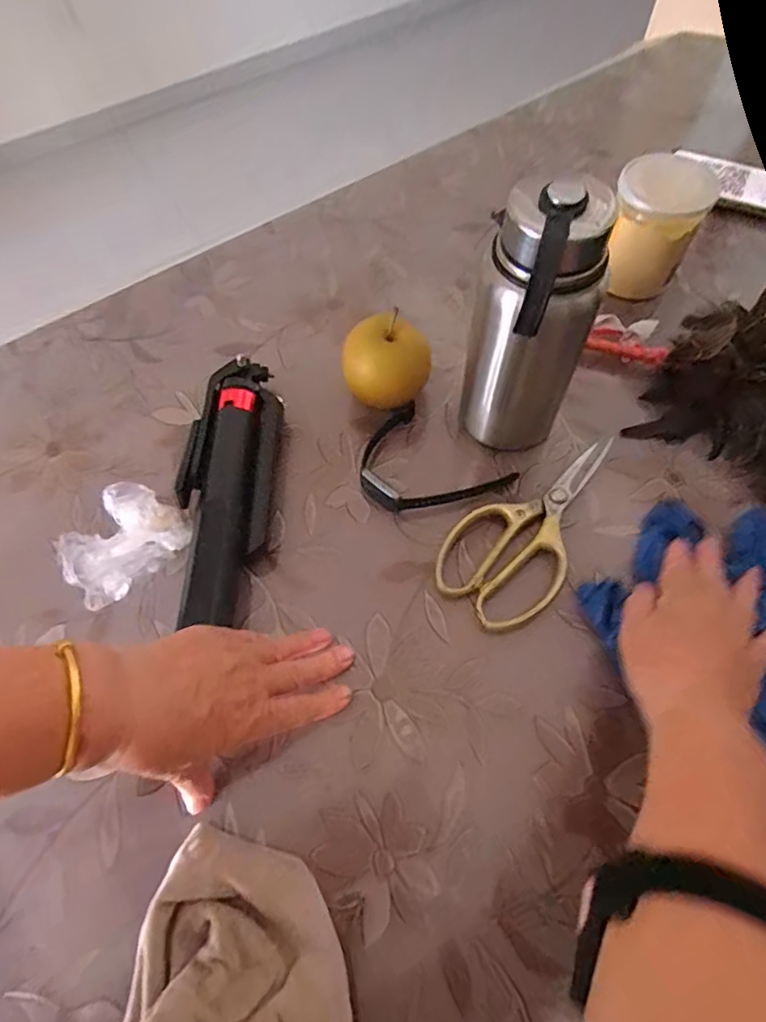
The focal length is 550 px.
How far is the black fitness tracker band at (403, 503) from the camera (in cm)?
47.9
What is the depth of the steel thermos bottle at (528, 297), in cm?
41.3
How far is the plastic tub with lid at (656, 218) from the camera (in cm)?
53.5
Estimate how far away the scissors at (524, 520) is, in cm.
45.9
